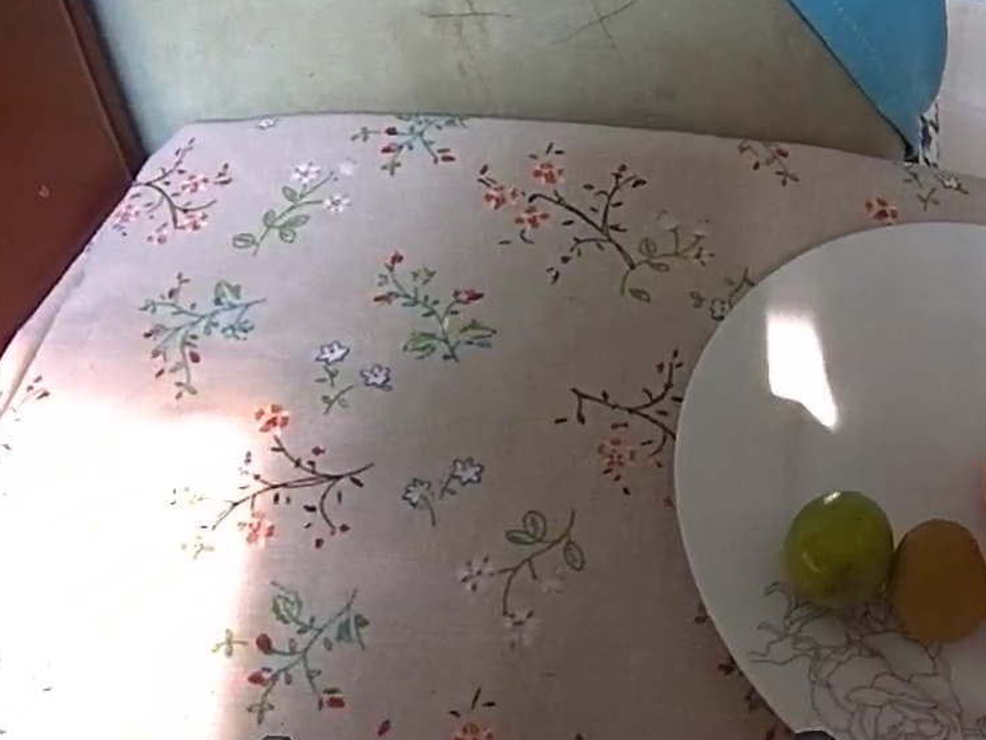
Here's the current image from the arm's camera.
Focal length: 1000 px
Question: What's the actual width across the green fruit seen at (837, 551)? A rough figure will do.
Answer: It measures about 0.03 m.

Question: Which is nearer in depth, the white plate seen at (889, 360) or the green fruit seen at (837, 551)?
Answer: The nearer one is the green fruit.

